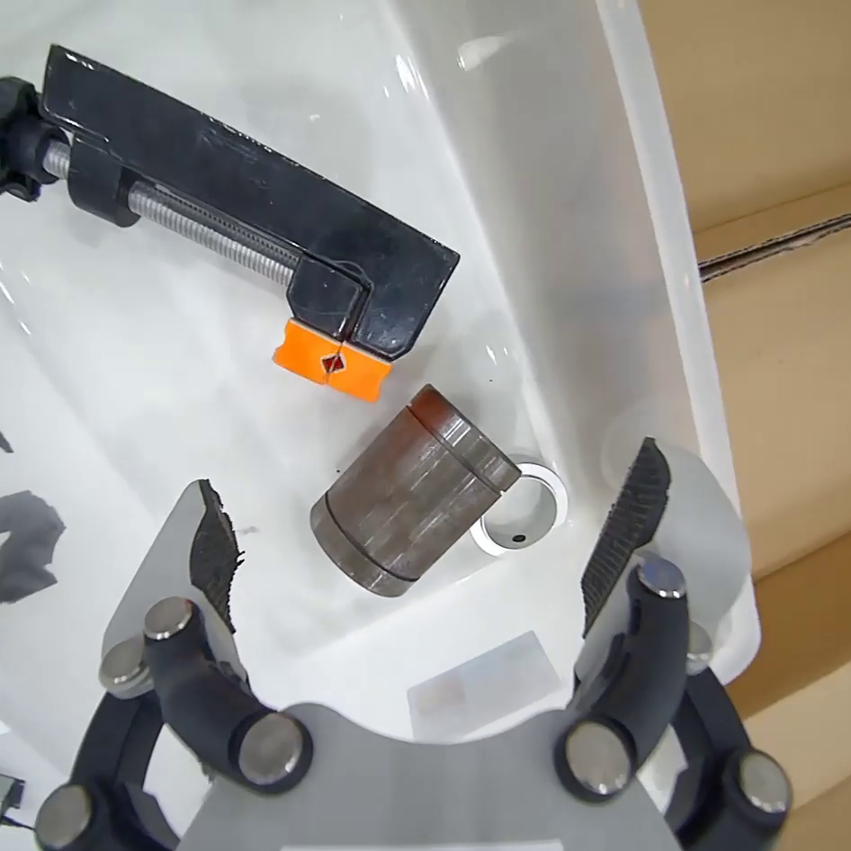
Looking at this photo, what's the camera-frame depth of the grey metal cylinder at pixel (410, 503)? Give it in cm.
15.3 centimeters
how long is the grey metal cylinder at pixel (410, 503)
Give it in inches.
2.8 inches
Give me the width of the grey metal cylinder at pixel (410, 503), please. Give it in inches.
1.9 inches
